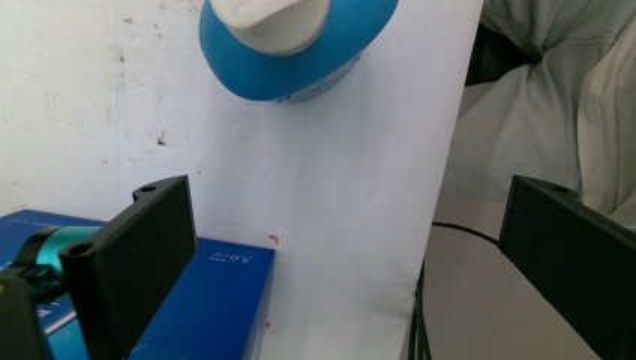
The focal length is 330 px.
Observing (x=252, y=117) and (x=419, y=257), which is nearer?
(x=252, y=117)

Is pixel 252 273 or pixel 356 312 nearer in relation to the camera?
pixel 252 273

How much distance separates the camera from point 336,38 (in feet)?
0.388

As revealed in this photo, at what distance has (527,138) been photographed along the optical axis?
0.400m

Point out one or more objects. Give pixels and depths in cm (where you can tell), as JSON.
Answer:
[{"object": "bottle", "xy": [300, 51]}, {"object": "box", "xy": [213, 299], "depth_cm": 23.0}]

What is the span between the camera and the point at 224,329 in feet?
0.671

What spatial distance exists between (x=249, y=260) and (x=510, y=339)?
1.167 meters

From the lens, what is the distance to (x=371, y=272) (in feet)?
1.047

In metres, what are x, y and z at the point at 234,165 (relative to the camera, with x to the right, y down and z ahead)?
(-0.076, -0.013, 0.297)

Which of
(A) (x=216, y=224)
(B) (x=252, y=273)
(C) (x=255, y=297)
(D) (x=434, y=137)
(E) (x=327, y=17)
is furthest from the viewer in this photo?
(A) (x=216, y=224)

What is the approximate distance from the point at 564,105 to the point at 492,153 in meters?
0.105

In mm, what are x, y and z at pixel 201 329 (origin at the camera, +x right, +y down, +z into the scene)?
(-72, 93, 201)

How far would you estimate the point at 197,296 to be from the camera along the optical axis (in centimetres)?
22.9

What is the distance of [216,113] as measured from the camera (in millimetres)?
286

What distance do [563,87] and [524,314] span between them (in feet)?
3.072

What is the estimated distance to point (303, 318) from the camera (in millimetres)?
333

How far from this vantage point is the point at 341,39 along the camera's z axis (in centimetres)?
11.9

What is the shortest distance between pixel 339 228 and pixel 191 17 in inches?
8.82
